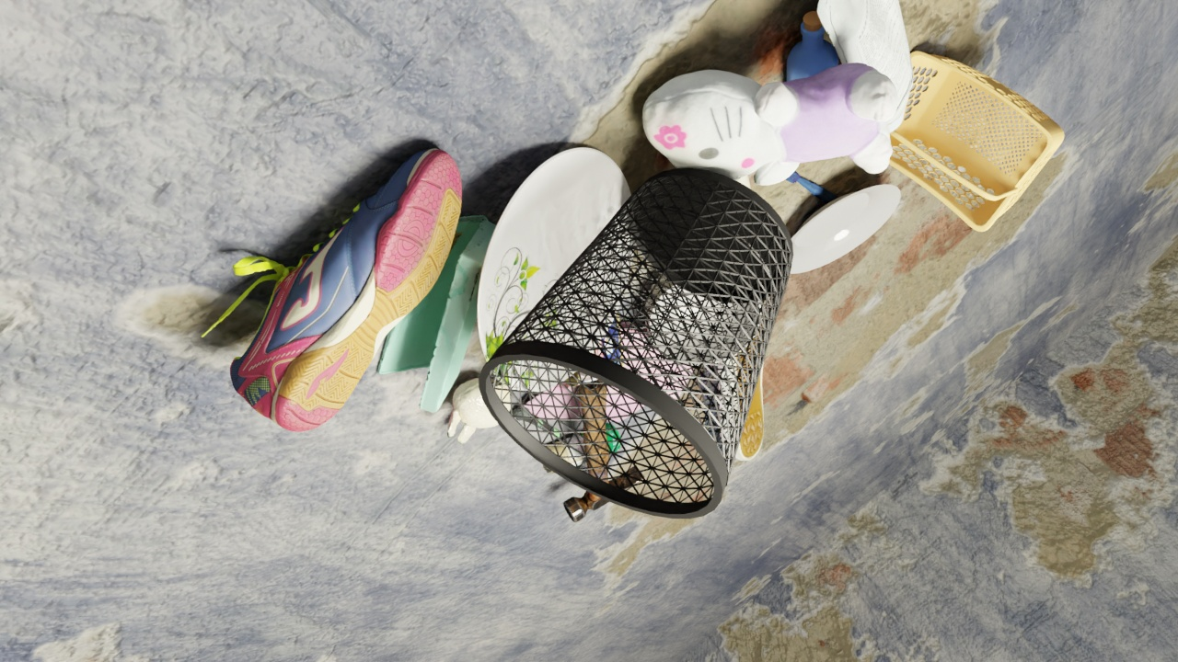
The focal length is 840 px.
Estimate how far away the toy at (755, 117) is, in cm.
73.8
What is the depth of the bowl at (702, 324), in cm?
97.7
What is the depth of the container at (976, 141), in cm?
92.5
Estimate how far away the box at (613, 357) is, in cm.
104.4
